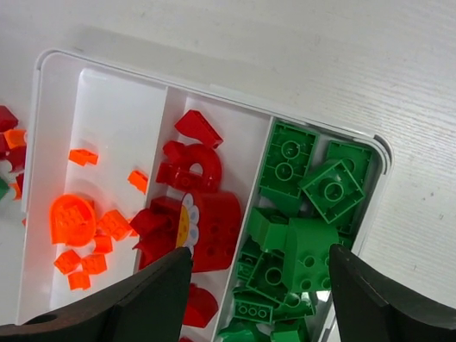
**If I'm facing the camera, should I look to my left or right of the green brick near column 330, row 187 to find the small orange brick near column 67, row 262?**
right

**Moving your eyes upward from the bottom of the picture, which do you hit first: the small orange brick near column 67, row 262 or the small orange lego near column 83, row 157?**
the small orange brick

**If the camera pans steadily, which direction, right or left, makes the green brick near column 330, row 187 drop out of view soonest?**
left

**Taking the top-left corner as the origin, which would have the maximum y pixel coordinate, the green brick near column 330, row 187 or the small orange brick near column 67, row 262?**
the small orange brick

